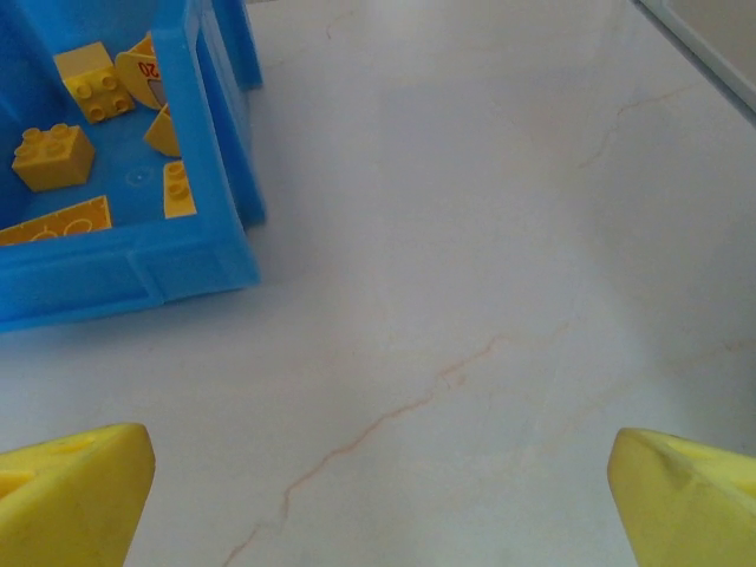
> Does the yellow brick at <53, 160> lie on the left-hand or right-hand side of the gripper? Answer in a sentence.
Measured against the claw, the yellow brick at <53, 160> lies left.
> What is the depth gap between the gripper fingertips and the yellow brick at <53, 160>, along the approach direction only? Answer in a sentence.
In the pointing direction, the distance still to close between the jaws and the yellow brick at <53, 160> is 19.2 cm.
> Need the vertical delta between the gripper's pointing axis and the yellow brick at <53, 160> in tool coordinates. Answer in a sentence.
The vertical component of the yellow brick at <53, 160>'s offset from the gripper axis, in the wrist image, is 1.8 cm up.
